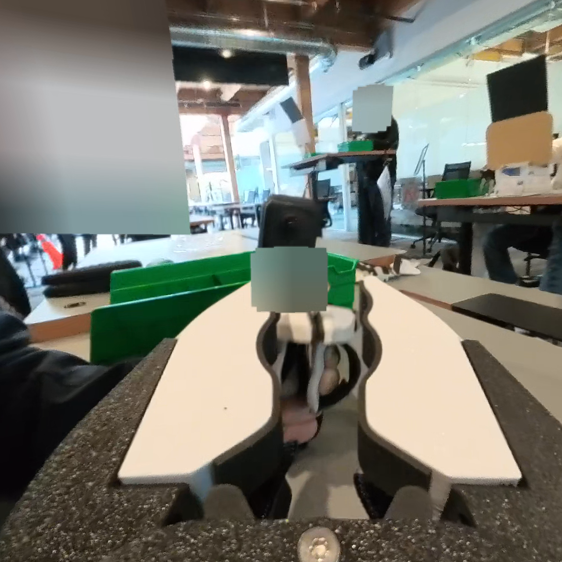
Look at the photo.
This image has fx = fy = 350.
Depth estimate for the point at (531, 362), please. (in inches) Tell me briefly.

I'd say 13.1 inches.

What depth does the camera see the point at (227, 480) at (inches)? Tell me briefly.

The point at (227, 480) sits about 2.5 inches away.

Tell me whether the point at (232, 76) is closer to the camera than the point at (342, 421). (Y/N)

N

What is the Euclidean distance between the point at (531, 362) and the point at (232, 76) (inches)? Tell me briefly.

Around 224.5 inches.

